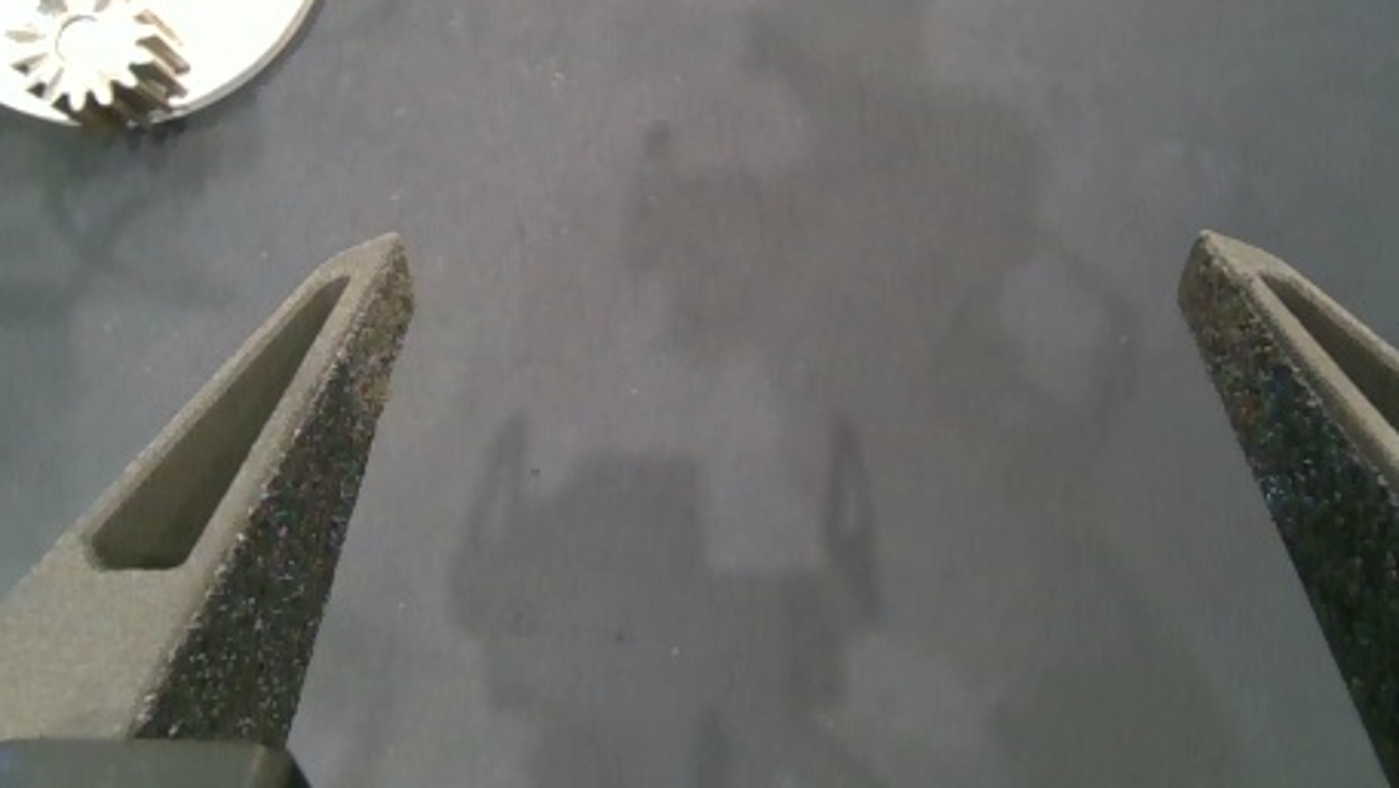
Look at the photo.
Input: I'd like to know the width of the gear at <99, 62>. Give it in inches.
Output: Something like 1.8 inches.
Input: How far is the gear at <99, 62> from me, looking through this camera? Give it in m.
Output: The gear at <99, 62> sits about 0.299 metres away.
